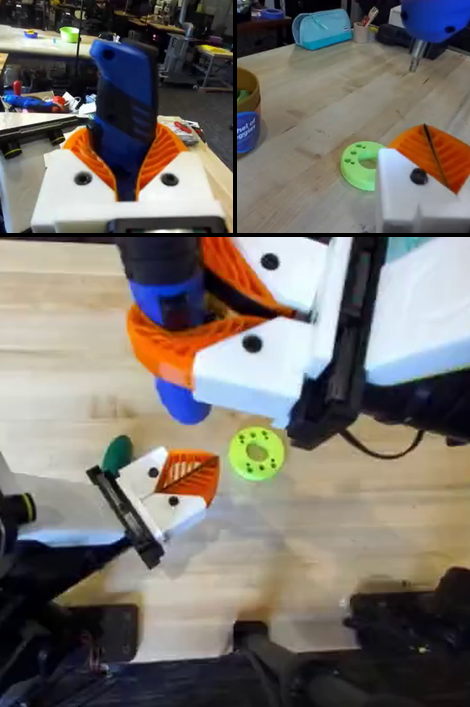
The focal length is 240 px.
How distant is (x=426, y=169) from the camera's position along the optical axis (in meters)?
0.09

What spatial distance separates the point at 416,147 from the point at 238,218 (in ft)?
0.89

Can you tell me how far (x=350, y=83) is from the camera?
58.5 cm

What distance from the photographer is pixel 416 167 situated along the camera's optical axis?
9.0 centimetres

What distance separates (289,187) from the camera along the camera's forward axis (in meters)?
0.33

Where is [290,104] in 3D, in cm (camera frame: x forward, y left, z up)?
(49.0, 12.8, 2.4)

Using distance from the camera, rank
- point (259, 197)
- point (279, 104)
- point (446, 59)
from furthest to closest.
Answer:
1. point (446, 59)
2. point (279, 104)
3. point (259, 197)

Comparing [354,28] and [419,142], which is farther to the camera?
[354,28]

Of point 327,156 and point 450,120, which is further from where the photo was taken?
point 450,120

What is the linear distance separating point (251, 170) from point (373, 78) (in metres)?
0.38

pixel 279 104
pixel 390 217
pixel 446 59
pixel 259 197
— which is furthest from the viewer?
pixel 446 59

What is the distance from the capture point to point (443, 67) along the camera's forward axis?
0.72 meters

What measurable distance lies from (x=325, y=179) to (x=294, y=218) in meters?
0.07

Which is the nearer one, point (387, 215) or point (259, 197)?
point (387, 215)

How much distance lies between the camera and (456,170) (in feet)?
0.31

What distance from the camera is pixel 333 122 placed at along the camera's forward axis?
455mm

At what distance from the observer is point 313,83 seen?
0.57 m

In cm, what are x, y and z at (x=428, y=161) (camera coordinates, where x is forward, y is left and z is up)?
(9.8, -3.2, -1.9)

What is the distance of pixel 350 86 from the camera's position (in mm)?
573

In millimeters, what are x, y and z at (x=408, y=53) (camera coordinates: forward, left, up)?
(789, -185, 213)

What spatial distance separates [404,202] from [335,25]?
75.7cm

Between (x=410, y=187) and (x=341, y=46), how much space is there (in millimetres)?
750

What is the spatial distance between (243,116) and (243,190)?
9.9cm
